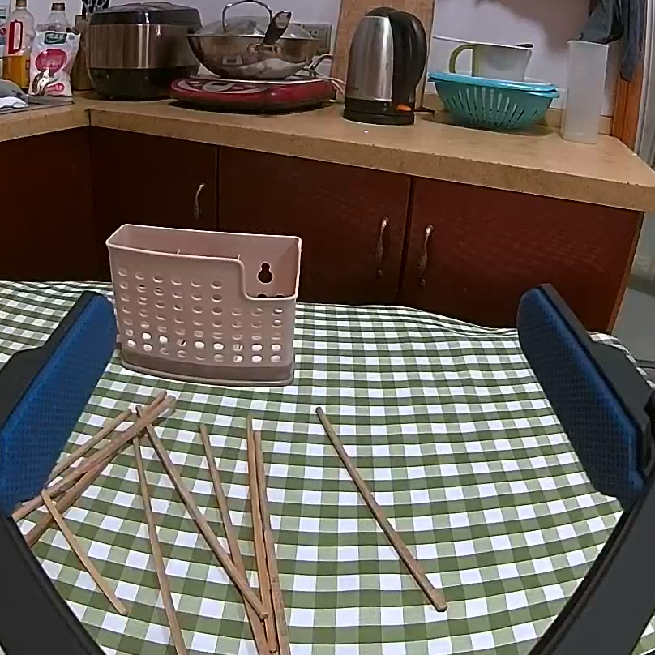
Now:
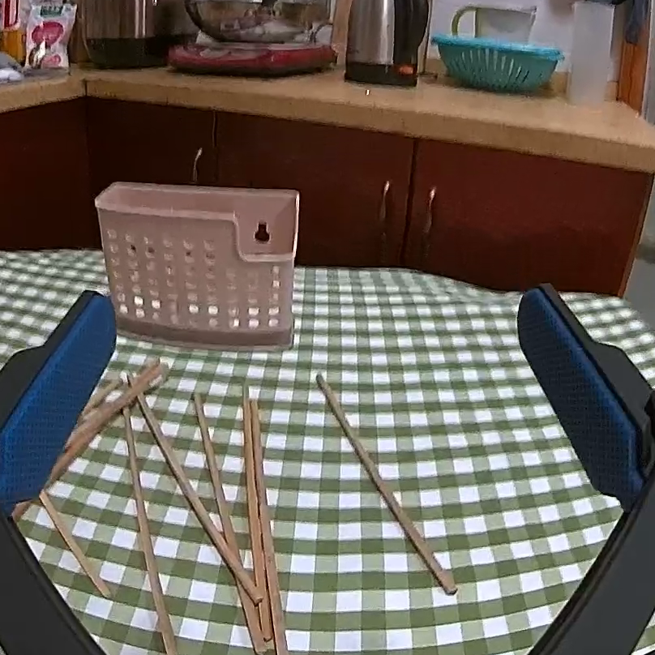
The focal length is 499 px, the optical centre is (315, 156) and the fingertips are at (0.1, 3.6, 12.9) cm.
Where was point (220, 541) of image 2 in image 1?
[228, 562]
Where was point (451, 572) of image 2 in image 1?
[441, 591]
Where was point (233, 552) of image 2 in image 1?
[240, 572]
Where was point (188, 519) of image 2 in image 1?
[197, 542]
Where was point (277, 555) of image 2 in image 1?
[281, 576]
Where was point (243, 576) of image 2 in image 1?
[249, 595]
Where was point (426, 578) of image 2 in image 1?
[419, 596]
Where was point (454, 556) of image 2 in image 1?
[445, 576]
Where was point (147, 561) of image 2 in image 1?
[159, 580]
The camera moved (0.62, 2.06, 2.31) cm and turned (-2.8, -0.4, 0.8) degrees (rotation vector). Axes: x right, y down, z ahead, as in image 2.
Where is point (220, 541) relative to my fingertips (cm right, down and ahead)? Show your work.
Match in image 1: (228, 562)
Lens distortion: large, but it has little effect on this depth
With the camera's turn undone = (228, 562) rotated by (2.8, 0.4, -0.8) degrees = (240, 524)
Parallax in x = 240 - 220 = 20 px
Pixels from centre = 240 - 315 = -75 px
Depth = (focal length * move right - pixels from centre * move ahead) / parallax = (499 * 0.62 - (-75) * 2.31) / 20 = (309.38 - (-173.25)) / 20 = 482.63 / 20 = 24.1 cm
Right of the camera ~ -6.0 cm
Down from the camera ~ 24.3 cm
From the fingertips = (right, down, depth) - fingertips = (-6.0, 24.3, 24.1) - (0.1, 3.6, 12.9) = (-6.1, 20.7, 11.2) cm
Would the fingertips close on that exact spot? no
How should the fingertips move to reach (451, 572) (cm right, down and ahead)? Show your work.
Match in image 1: (441, 591)
Lens distortion: too large to triangulate
Depth by eye ~ 22.2 cm
Right of the camera ~ 8.5 cm
Down from the camera ~ 26.1 cm
From the fingertips = (right, down, depth) - fingertips = (8.5, 26.1, 22.2) - (0.1, 3.6, 12.9) = (8.4, 22.5, 9.3) cm
Would the fingertips close on that exact spot? no
